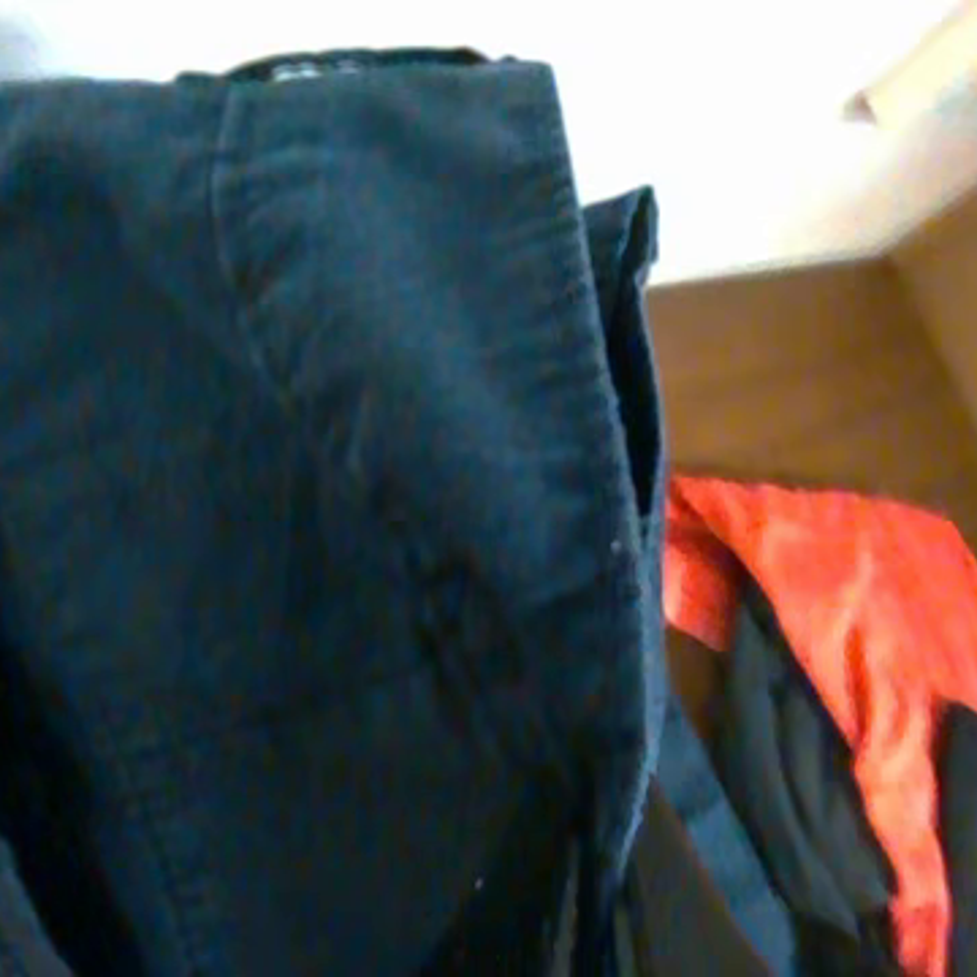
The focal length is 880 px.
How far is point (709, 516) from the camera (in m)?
0.38
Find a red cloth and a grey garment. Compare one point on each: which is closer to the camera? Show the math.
Red cloth: pixel (861, 568), depth: about 39.7 cm
Grey garment: pixel (785, 758), depth: about 35.0 cm
Comparison: 35.0 < 39.7
Closer to the camera: grey garment
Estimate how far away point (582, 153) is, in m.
0.30
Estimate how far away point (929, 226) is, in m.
0.56
